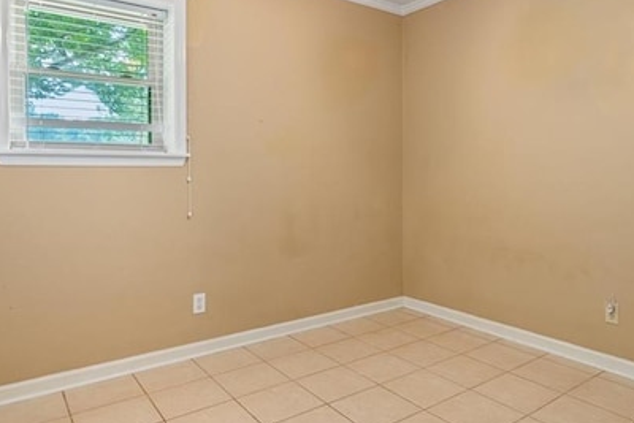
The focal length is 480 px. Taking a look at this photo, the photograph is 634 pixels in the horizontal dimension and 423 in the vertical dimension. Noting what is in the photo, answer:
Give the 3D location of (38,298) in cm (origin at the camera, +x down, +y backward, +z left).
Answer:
(43, -259, 138)

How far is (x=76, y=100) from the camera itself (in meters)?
2.65

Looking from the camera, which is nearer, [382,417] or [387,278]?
[382,417]

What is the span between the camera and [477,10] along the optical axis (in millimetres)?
3170

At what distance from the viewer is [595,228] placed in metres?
2.60

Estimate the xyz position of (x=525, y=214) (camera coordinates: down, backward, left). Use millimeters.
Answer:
(19, -2970, -1352)

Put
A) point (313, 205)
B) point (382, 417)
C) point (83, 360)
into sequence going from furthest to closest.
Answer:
point (313, 205), point (83, 360), point (382, 417)

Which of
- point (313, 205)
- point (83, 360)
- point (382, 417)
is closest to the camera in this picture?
point (382, 417)

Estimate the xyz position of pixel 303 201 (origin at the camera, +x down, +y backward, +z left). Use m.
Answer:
(-0.07, -3.41, 0.08)

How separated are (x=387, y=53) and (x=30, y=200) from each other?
104 inches

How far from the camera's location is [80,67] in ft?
8.67

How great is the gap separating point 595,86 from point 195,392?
2732mm

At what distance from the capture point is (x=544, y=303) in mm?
2903

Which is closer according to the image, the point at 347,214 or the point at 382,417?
the point at 382,417

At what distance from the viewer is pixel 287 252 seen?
3371 millimetres

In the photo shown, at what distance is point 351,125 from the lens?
11.8 ft

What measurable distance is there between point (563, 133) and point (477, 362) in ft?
4.79

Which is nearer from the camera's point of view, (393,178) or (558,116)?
(558,116)

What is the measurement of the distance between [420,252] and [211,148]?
1837mm

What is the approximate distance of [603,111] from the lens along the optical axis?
2.51 m

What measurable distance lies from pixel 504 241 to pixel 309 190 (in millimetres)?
1394

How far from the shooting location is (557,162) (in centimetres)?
276

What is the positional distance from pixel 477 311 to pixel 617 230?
1169mm
